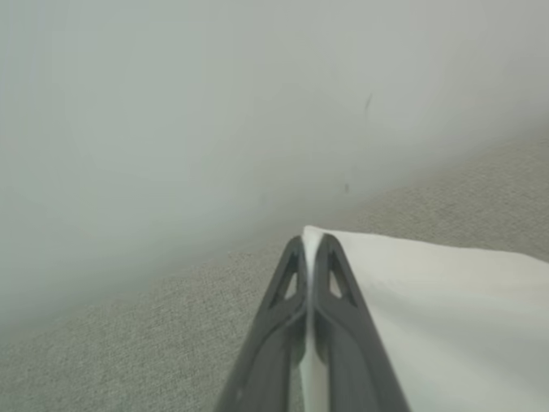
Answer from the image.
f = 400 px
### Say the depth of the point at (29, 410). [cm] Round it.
The camera is 17 centimetres from the point at (29, 410).

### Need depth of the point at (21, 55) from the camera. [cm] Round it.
It's about 25 centimetres away.

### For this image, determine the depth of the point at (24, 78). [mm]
The depth is 262 millimetres.

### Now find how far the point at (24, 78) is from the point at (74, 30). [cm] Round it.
Best guess: 4 centimetres.

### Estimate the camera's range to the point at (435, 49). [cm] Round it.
Depth: 35 centimetres.

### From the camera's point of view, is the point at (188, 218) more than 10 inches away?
Yes

